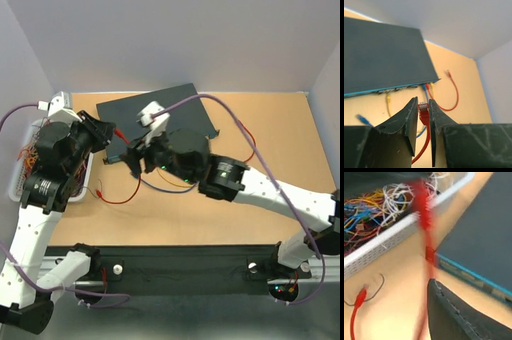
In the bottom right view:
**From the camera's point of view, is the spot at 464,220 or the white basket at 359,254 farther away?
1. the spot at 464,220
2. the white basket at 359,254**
1

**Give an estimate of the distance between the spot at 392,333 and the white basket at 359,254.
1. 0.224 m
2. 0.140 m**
2

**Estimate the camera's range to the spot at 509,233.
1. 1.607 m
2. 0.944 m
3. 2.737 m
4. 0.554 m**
4

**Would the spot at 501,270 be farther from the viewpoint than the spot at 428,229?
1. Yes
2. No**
1

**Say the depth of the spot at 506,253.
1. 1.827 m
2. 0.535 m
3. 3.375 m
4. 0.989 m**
2

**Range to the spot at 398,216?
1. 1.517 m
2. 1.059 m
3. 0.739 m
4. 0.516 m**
4

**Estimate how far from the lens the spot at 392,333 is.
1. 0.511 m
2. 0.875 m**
1

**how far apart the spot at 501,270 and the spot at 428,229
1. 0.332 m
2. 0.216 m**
1

